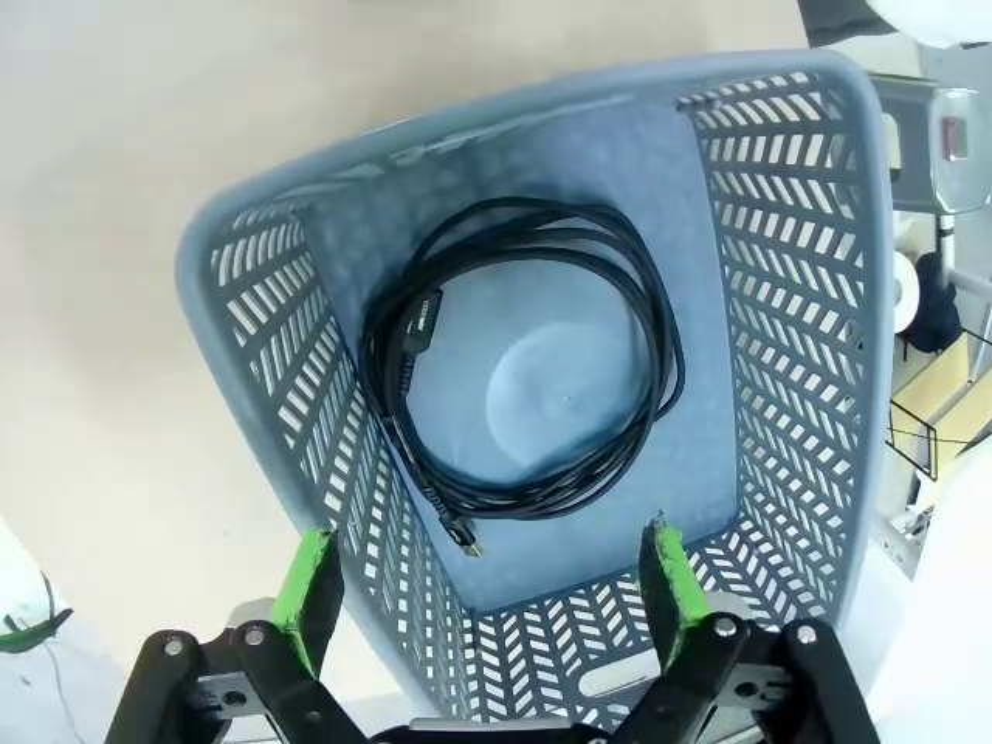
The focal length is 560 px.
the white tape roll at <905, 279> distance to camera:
1.166 metres
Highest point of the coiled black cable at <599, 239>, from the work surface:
0.025 metres
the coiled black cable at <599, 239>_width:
0.157 metres
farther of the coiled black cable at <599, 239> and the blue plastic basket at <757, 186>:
the coiled black cable
